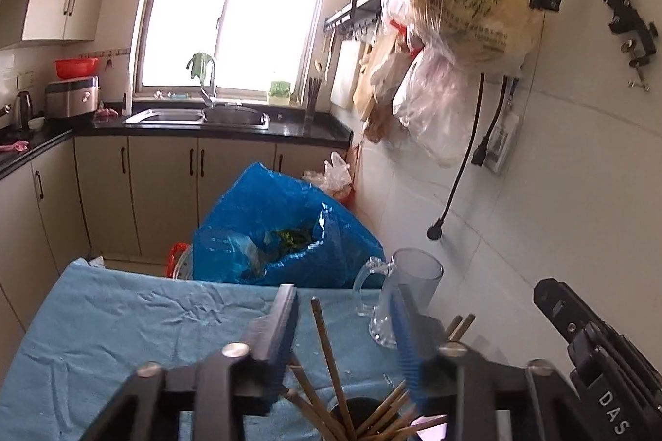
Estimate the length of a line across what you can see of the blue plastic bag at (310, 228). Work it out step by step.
Actual size ≈ 41.8 cm
Opposite edges: (205, 220), (370, 233)
Size in the image = sqrt((370 - 205)^2 + (233 - 220)^2) = 166 px
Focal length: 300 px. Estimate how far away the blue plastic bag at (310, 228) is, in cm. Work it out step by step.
Depth = focal length * actual size / size in the image = 300 * 41.8 / 166 = 75.5 cm
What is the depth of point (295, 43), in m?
1.661
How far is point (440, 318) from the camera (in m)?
0.648
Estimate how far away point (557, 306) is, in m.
0.134
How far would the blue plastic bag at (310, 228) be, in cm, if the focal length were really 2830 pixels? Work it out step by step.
Depth = focal length * actual size / size in the image = 2830 * 41.8 / 166 = 712.6 cm
